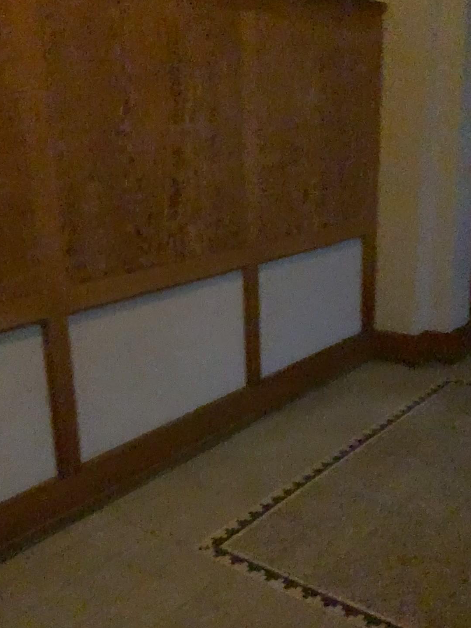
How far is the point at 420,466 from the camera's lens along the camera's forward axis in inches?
130

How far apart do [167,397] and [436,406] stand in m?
1.62

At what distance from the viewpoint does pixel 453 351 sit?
4781 mm

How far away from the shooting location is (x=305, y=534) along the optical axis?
9.02ft

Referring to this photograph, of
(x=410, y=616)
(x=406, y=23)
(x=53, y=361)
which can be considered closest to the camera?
(x=410, y=616)

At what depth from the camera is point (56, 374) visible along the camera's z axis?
2755 mm

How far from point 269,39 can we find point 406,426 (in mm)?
2113

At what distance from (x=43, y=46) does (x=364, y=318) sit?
2.91 meters

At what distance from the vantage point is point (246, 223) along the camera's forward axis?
3.57 m

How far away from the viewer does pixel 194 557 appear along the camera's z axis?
2618 millimetres

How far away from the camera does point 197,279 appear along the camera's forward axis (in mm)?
3350

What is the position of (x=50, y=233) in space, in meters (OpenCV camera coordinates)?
(-0.70, -0.30, 2.62)

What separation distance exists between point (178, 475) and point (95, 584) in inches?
33.0

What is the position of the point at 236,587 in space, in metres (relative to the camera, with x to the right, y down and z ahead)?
(0.00, 0.95, 2.44)

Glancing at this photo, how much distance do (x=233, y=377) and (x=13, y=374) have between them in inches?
52.9

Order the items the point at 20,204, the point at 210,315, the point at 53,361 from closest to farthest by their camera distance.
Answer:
1. the point at 20,204
2. the point at 53,361
3. the point at 210,315

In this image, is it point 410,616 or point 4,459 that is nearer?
point 410,616

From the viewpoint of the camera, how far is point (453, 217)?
4642mm

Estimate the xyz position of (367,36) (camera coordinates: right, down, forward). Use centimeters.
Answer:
(80, -167, 426)

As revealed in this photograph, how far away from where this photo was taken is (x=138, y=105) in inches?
113

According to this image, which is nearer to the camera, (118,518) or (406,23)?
(118,518)

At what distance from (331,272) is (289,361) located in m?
0.65
